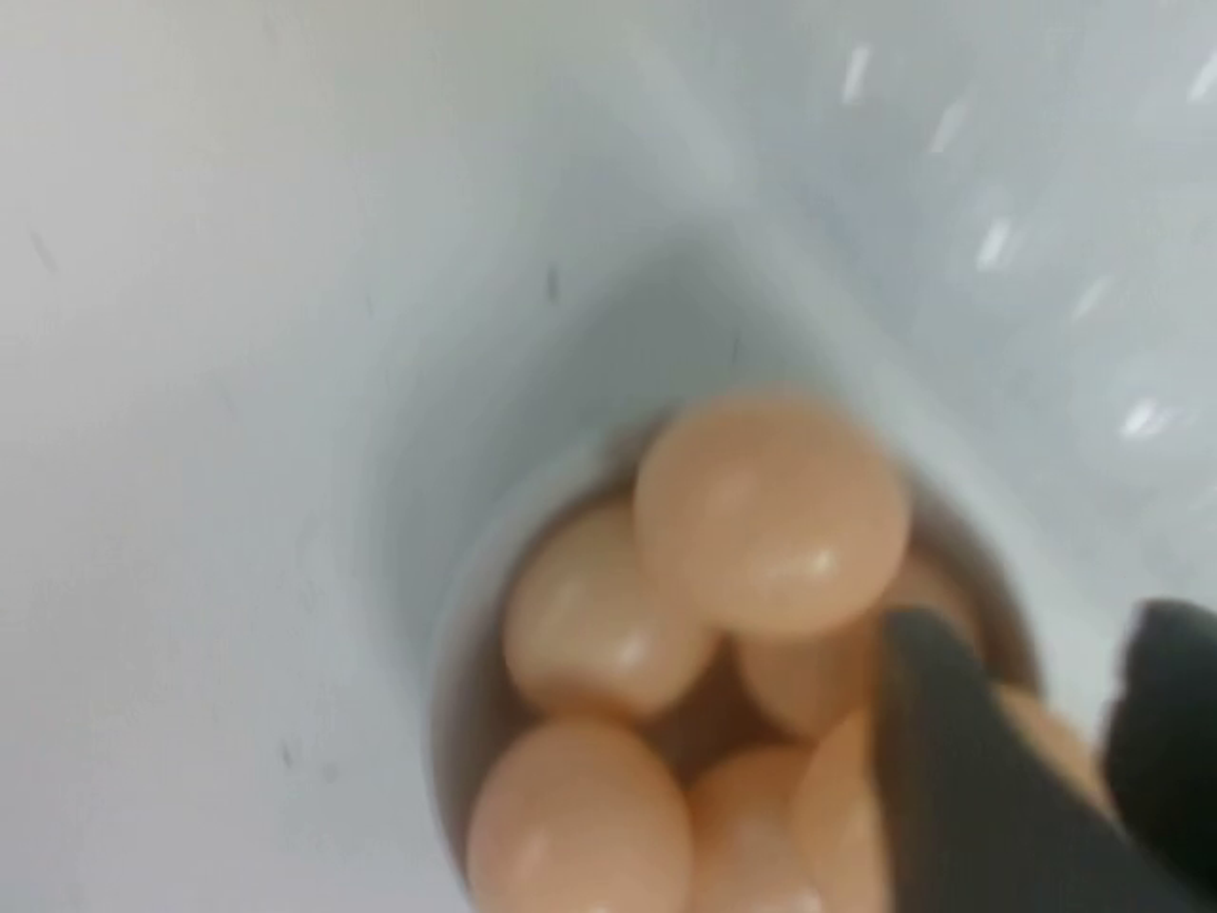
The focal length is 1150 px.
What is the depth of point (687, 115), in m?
0.276
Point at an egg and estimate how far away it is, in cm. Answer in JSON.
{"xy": [580, 816], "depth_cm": 20.8}
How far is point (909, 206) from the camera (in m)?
0.259
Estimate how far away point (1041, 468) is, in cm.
25.3
